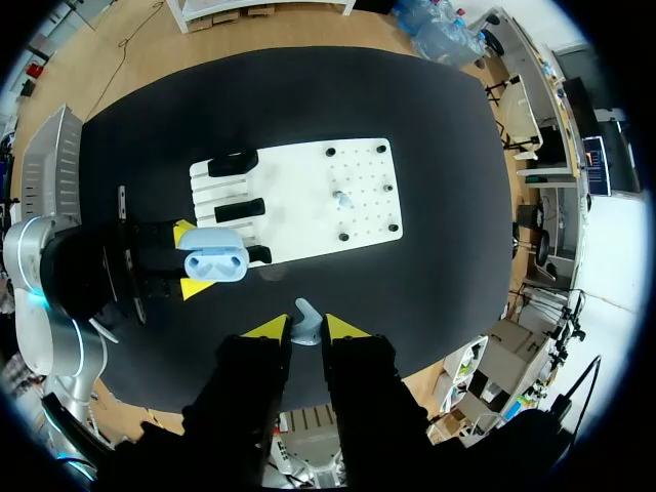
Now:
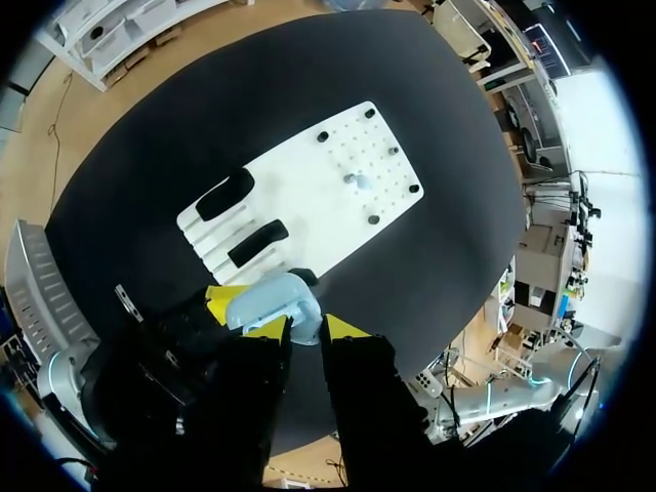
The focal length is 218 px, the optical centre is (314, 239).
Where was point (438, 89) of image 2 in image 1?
[461, 153]
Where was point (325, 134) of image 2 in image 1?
[333, 151]
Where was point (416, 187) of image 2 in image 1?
[396, 227]
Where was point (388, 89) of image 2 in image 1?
[411, 136]
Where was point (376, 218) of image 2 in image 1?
[346, 237]
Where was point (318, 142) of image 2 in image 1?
[325, 155]
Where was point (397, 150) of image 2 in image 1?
[391, 188]
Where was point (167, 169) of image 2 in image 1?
[202, 126]
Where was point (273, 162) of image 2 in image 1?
[281, 155]
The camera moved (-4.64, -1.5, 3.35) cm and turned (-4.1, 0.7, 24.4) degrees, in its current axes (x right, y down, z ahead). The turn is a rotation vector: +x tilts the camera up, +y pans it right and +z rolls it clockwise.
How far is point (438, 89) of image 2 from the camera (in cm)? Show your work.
Match in image 1: (461, 153)
Lens distortion: too large to triangulate
Depth by eye ≈ 28.8 cm
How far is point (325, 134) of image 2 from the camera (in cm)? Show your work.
Match in image 1: (333, 151)
Lens distortion: too large to triangulate
Depth by eye ≈ 23.3 cm
